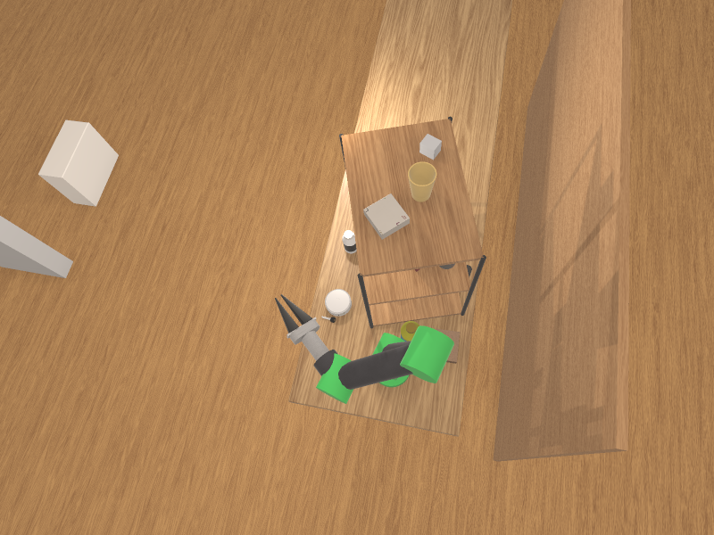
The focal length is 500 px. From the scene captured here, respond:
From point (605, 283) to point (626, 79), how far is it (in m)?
0.513

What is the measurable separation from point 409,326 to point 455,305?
0.714 ft

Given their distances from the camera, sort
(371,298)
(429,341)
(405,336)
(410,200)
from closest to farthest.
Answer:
(429,341) < (410,200) < (371,298) < (405,336)

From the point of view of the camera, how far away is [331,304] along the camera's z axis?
1.604 meters

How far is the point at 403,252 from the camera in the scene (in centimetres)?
118.8

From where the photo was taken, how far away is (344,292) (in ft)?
5.297

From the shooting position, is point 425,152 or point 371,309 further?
point 371,309

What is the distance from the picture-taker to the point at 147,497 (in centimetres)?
221.3

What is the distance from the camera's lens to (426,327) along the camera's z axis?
112.7 cm

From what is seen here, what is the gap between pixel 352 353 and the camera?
5.160 feet

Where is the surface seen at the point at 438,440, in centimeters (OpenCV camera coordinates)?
(36.1, 76.4, 219.6)

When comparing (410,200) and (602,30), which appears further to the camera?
(602,30)

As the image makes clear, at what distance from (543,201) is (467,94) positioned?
50.8 cm

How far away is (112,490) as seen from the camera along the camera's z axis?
88.04 inches

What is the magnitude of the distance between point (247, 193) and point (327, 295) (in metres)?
1.357

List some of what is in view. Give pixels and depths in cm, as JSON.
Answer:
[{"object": "cup", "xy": [421, 177], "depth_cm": 122.1}, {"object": "block", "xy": [430, 146], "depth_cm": 124.5}, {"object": "box", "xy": [386, 216], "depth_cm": 119.7}, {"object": "bottle", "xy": [349, 242], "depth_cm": 163.1}]

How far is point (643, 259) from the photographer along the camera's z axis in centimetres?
242.5

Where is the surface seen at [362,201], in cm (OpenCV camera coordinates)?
(1.5, -16.5, 125.0)
